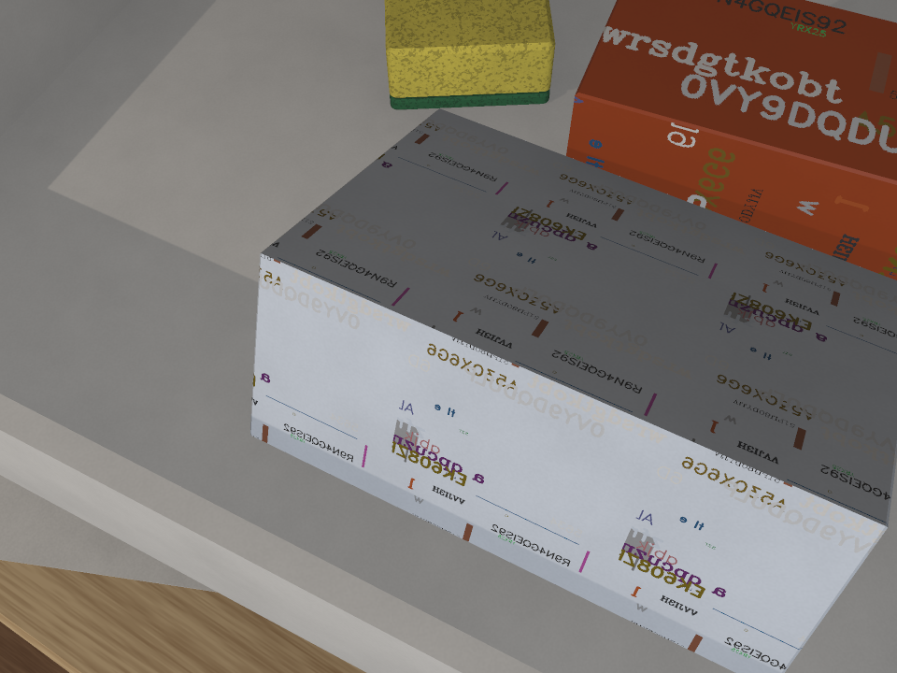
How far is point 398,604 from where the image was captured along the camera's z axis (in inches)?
8.89

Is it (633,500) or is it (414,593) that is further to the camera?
(414,593)

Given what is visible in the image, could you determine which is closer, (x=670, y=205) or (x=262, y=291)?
(x=262, y=291)

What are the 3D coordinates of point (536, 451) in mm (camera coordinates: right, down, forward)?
(22, 28, 237)

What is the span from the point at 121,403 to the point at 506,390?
16.3 cm

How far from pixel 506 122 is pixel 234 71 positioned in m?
0.118

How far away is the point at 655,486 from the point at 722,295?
0.208 ft

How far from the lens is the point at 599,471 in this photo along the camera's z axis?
231 millimetres

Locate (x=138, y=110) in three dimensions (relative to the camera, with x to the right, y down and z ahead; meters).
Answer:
(-0.128, -0.093, 0.399)

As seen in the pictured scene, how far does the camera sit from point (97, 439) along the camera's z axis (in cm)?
32.6

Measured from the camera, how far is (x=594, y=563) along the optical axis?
24.9 centimetres

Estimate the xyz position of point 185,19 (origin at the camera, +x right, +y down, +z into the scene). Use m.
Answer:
(-0.116, -0.139, 0.426)

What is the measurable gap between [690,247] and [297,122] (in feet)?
0.611

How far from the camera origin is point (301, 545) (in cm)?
30.7

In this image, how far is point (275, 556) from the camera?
232 mm

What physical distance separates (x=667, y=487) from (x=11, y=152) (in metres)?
0.300

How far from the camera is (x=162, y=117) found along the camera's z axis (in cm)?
39.7

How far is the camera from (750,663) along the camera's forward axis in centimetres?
24.4

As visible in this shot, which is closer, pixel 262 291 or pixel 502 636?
pixel 262 291

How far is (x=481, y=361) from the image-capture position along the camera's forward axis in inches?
9.01

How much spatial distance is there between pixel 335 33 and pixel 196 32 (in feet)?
0.199
